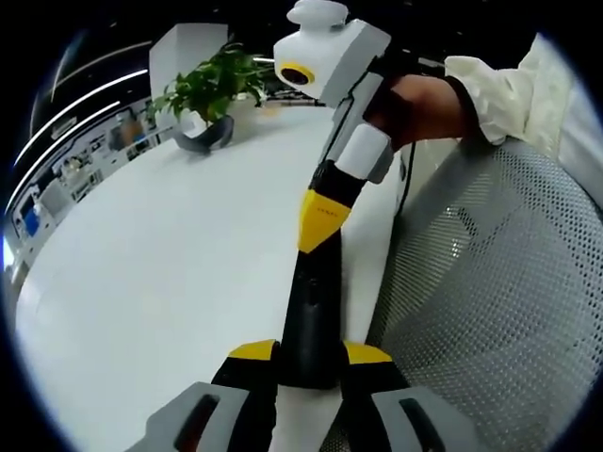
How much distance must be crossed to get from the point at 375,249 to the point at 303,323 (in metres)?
0.11

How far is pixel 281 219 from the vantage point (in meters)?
0.22

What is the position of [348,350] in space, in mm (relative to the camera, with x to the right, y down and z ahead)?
(19, 55, 89)

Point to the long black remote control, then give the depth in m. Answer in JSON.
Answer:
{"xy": [314, 311], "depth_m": 0.125}

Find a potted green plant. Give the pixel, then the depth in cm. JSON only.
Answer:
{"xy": [212, 89], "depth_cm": 36.9}

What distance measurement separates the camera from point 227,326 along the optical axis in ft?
0.43

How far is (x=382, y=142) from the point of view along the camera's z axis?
0.290 feet

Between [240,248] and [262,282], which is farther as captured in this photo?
[240,248]

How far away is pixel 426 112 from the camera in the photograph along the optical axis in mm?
98

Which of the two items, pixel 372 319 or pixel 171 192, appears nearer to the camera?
pixel 372 319

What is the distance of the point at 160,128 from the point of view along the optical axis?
6.270 ft

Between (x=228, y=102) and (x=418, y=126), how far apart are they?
1.714 feet

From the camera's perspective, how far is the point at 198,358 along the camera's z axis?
0.11 metres

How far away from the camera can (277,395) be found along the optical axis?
0.10 m

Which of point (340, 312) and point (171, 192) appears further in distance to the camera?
point (171, 192)

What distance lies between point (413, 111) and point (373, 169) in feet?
0.19

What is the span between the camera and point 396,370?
0.07m

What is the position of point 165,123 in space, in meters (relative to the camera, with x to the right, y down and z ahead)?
(-2.108, -1.704, 1.913)

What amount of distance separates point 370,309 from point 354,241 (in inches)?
2.97
